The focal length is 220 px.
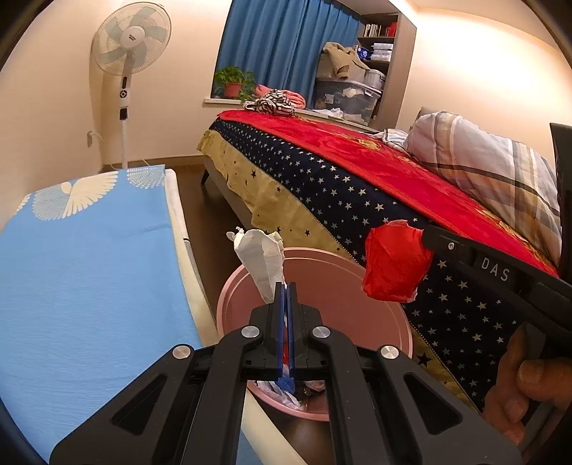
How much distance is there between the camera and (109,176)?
391 mm

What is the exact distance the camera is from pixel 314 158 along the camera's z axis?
1.352 ft

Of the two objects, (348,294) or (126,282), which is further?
(348,294)

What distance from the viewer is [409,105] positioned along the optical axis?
2119mm

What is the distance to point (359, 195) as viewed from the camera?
32.7cm

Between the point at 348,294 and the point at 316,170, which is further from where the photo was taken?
the point at 316,170

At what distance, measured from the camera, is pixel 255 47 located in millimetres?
1613

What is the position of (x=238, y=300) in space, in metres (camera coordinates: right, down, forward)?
(-0.061, 0.086, 0.272)

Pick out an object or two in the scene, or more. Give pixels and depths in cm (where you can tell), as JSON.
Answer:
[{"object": "crumpled white paper", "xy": [261, 258], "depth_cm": 13.7}, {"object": "standing fan", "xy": [131, 39]}, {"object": "blue ironing board", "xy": [89, 268]}, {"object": "pink bin", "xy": [243, 286], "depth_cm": 28.3}]

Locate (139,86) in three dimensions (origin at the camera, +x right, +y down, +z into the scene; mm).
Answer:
(-923, -932, 925)

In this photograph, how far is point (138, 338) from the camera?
0.523 ft

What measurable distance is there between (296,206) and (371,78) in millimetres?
2510

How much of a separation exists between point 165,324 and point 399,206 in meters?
0.322

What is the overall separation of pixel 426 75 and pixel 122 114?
3105 mm

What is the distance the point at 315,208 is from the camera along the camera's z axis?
16.04 inches

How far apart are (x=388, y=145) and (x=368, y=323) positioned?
1.025 meters

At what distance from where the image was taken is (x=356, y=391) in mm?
49

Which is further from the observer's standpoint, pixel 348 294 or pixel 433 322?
pixel 348 294
